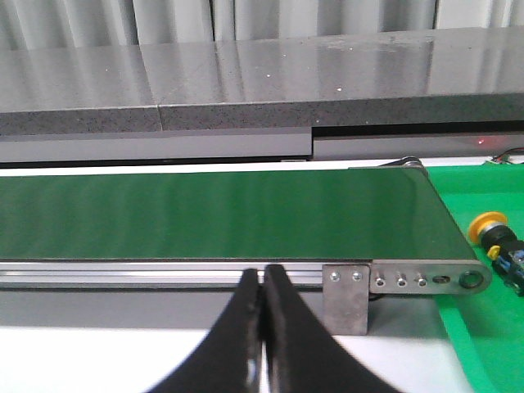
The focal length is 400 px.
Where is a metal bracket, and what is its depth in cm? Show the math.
Pixel: (345, 282)
Opposite edges: (323, 299), (368, 299)
Size in pixels = 368 − 323 = 45 px
Real size ≈ 3.2 cm
Depth = focal length × real size / size in pixels = 400 × 3.2 / 45 = 28.4 cm
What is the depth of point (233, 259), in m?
0.302
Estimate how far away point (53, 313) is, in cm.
36.2
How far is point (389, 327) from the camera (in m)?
0.325
